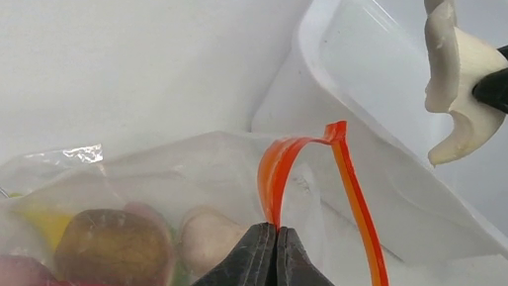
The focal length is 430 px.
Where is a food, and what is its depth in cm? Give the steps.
Pixel: (114, 250)
Edges: (59, 242), (173, 252)
Size in pixels = sqrt((173 - 59)**2 + (252 - 242)**2) = 114 px
True size ~ 7.5 cm
Depth = focal length * true size / size in pixels = 430 * 7.5 / 114 = 28.3 cm
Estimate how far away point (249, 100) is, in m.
0.46
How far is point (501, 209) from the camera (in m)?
0.47
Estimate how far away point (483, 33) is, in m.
0.64
